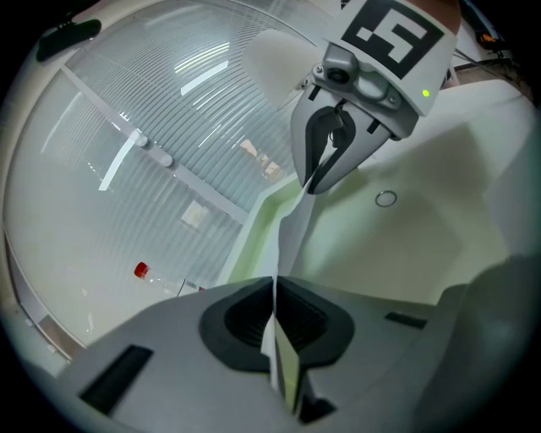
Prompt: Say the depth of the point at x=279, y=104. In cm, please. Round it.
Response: Its depth is about 26 cm.

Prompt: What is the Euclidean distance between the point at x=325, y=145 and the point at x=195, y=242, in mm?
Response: That's roughly 376 mm.

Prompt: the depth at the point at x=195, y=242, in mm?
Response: Looks like 326 mm.

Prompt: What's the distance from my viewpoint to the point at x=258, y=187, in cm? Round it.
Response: Maybe 38 cm.

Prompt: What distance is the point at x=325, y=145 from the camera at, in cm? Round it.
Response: That's 14 cm.

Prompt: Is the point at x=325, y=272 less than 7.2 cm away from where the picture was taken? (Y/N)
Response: N.

